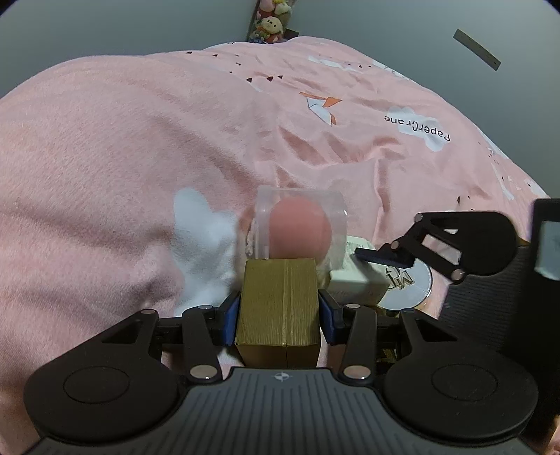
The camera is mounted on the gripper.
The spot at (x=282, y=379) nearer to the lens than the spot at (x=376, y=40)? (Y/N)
Y
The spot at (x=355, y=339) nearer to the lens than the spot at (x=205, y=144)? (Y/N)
Y
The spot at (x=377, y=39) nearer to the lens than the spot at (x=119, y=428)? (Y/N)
N
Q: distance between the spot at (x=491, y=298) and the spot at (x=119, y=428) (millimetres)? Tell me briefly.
Approximately 160 millimetres.
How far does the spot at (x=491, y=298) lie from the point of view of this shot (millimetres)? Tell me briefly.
Approximately 101 millimetres.
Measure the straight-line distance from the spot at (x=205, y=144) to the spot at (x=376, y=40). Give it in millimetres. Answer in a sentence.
It comes to 2052 millimetres.
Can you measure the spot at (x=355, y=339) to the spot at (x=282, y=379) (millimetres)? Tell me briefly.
~31 millimetres
